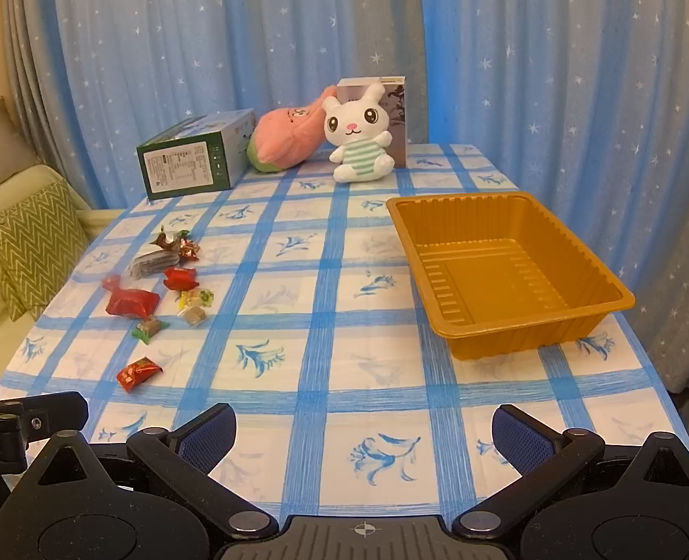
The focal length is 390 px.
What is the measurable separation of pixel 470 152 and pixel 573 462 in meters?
0.90

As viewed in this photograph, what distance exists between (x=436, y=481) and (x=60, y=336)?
1.644 ft

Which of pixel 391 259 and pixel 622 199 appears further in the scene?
pixel 622 199

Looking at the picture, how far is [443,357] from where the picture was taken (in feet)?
1.21

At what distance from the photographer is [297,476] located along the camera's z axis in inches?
10.99

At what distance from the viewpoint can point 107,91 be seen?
1121 mm

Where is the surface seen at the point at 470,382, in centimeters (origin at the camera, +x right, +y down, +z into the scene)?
(11.5, 9.2, 33.9)

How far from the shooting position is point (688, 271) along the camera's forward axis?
34.78 inches

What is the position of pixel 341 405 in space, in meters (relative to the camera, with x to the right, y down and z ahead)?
(-0.003, 0.109, 0.334)

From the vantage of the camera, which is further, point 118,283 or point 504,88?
point 504,88

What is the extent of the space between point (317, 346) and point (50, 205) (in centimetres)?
128.4

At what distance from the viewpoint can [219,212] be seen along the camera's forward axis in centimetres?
68.3

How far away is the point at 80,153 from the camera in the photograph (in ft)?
4.19

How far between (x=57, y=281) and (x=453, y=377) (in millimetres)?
1345

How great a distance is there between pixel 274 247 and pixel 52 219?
3.563ft

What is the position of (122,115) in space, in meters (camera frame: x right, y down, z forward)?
(-0.796, -0.603, 1.169)

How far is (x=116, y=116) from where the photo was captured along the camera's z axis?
1.18 meters

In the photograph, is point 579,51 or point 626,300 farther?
point 579,51

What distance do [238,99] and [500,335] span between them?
1.02 m

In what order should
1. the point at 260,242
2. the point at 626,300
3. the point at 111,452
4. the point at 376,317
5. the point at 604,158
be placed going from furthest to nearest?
the point at 604,158 > the point at 260,242 > the point at 376,317 > the point at 626,300 > the point at 111,452

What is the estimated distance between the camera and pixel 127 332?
1.437ft

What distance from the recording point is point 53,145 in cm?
123.9

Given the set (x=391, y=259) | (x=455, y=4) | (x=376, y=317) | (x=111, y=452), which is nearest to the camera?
(x=111, y=452)
